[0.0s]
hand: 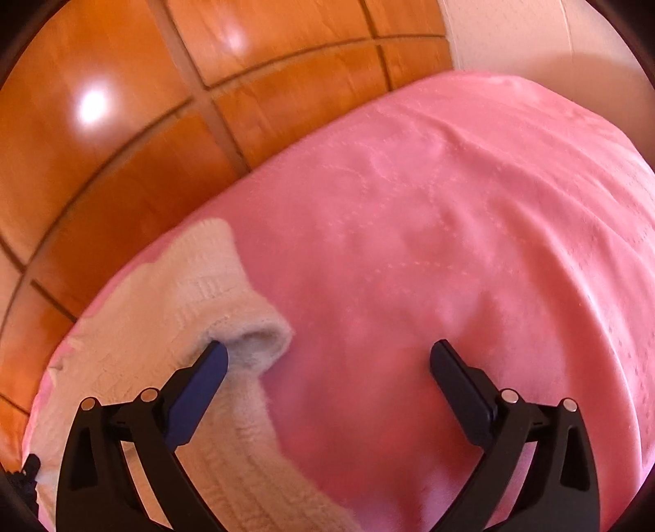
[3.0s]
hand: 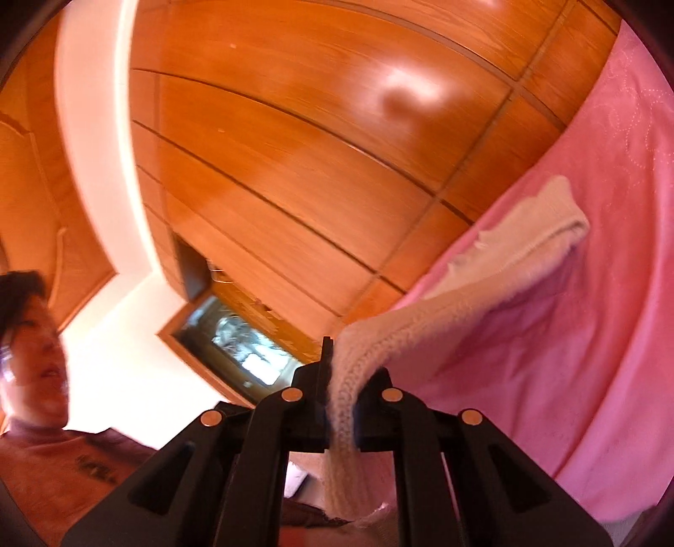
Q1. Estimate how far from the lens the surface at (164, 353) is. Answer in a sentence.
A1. The surface at (164, 353) sits about 2006 mm away.

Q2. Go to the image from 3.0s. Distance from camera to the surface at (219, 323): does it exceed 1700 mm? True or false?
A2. true

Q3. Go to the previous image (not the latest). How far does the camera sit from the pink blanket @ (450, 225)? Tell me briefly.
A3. Looks like 120 mm.

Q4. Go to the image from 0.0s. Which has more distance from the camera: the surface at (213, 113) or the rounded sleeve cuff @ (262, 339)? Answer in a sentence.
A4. My answer is the surface at (213, 113).

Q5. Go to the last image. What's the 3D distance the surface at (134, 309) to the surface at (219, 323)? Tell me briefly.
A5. 965 mm or so.

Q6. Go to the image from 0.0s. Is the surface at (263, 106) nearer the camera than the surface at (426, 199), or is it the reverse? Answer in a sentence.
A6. The surface at (426, 199) is the nearer one.

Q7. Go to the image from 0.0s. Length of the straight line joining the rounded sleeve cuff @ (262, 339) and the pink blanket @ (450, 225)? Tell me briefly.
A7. Looks like 113 mm.

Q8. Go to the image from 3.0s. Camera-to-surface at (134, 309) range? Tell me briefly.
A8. 2038 mm from the camera.

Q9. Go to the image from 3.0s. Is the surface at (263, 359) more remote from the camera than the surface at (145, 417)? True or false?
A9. true

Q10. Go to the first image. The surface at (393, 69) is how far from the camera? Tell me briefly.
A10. Looks like 424 mm.

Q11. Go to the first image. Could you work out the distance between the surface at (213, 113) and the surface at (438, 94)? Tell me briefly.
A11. About 337 mm apart.

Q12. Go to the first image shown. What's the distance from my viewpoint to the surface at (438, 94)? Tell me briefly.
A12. Close to 269 mm.

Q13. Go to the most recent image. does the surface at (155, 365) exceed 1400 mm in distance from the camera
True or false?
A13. true

